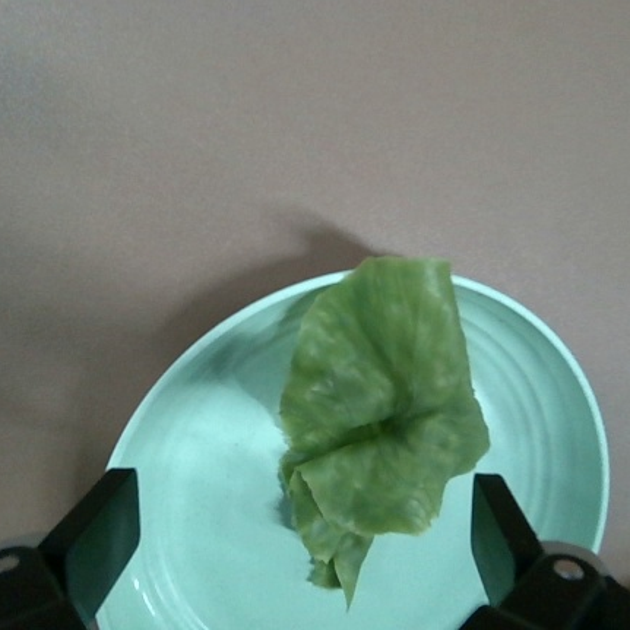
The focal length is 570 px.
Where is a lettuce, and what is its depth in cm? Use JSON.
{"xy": [377, 407], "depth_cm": 19.8}
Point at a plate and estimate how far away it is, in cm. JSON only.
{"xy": [218, 563], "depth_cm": 20.8}
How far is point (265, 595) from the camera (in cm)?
21.9
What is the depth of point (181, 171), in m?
0.19
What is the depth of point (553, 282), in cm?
23.8
